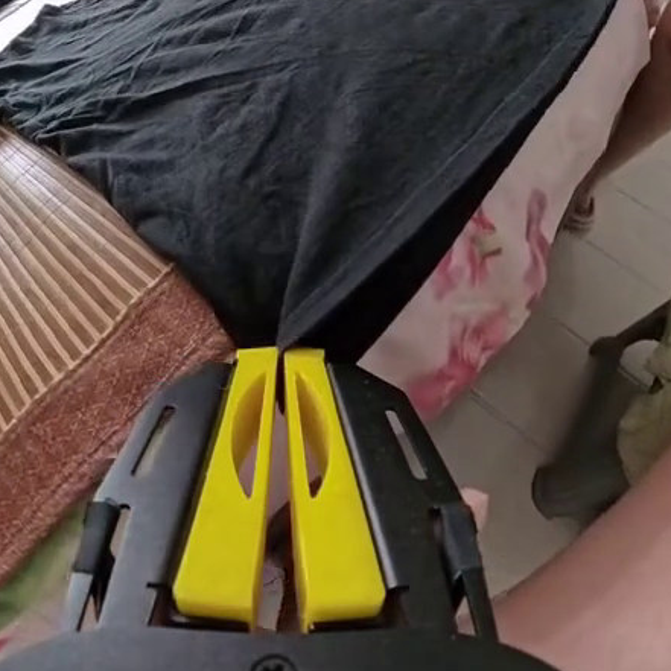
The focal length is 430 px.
Question: In terms of distance to the camera, which is greater: the surface at [527, 411] or the surface at [63, 496]? Return JSON.
Answer: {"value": "surface at [527, 411]"}

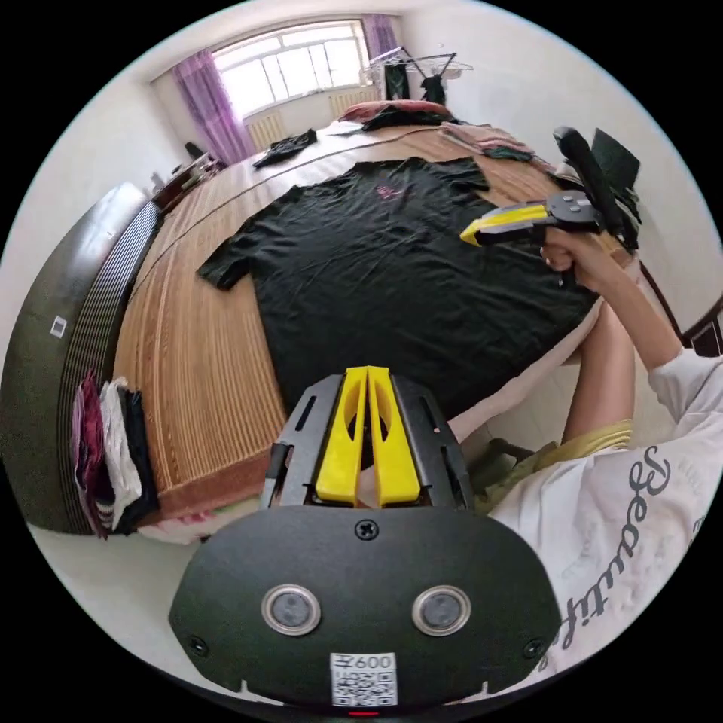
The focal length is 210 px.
Question: In terms of distance to the camera, which is greater: the surface at [190, 438] or the surface at [432, 547]? Return JSON.
Answer: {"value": "surface at [190, 438]"}

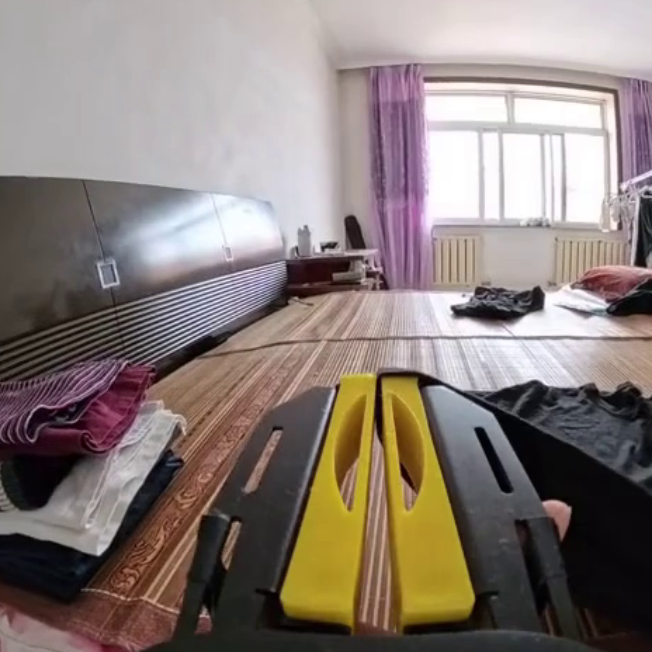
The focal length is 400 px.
Question: In terms of distance to the camera, which is greater: the surface at [540, 92] or the surface at [134, 256]? Return JSON.
Answer: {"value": "surface at [540, 92]"}

